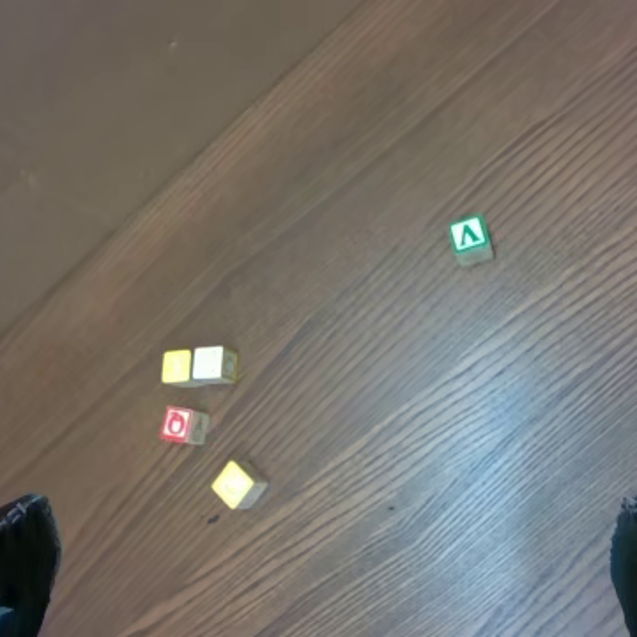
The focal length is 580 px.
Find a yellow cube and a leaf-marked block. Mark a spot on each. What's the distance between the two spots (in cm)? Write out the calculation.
Yellow cube: pixel (239, 485), depth ~ 49.0 cm
Leaf-marked block: pixel (471, 245), depth ~ 46.9 cm
Gap in the image plane ~ 28.0 cm
Depth gap = 49.0 - 46.9 = 2.1 cm
Distance = sqrt(gap in the image plane**2 + depth gap**2) = sqrt(28.0**2 + 2.1**2) = 28.1 cm
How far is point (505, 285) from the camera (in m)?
0.481
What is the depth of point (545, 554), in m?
0.418
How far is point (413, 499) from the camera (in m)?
0.463
